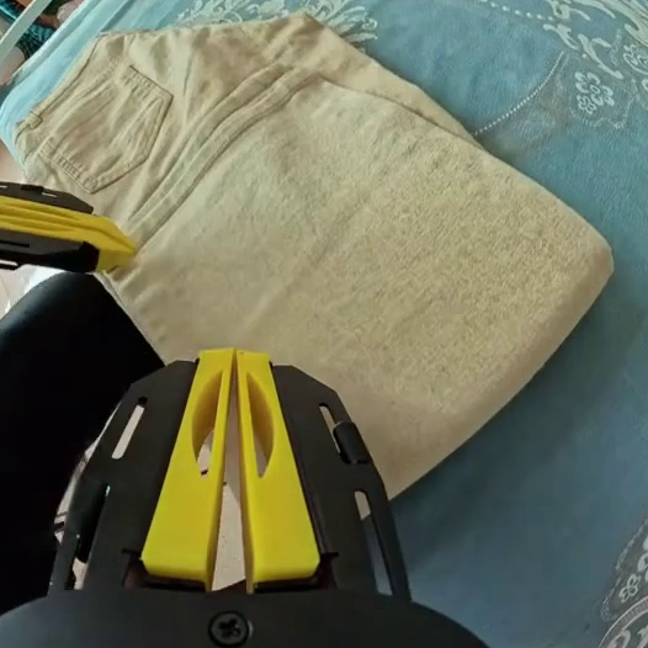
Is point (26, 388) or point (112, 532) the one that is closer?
point (112, 532)

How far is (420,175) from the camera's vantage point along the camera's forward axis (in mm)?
191

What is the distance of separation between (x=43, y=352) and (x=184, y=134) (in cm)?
22.0

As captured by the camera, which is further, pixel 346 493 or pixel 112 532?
pixel 346 493

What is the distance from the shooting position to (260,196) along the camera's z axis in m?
0.212

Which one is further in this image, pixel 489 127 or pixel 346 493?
pixel 489 127

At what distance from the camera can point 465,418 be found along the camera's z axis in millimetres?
165

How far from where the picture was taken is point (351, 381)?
17.8cm

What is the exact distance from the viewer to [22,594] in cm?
16.4

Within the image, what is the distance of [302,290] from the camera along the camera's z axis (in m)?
0.194

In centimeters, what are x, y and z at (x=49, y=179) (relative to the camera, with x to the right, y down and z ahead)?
(-26.3, -16.0, 26.1)

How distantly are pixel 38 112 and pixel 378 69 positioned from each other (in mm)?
409

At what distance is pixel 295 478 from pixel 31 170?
41.4 centimetres

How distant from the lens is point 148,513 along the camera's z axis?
2.23 inches

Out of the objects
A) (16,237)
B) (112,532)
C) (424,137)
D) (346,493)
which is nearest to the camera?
(112,532)

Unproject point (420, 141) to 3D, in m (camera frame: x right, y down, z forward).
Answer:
(0.062, -0.107, 0.193)

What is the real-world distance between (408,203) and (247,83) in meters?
0.159

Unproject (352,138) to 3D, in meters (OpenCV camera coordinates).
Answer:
(0.023, -0.115, 0.206)

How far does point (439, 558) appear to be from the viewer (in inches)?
6.00

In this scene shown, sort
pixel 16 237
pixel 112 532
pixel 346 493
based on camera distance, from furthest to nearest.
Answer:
pixel 16 237 → pixel 346 493 → pixel 112 532

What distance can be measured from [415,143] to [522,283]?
0.097 metres

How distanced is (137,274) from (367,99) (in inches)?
7.79

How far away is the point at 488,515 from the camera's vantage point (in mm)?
153
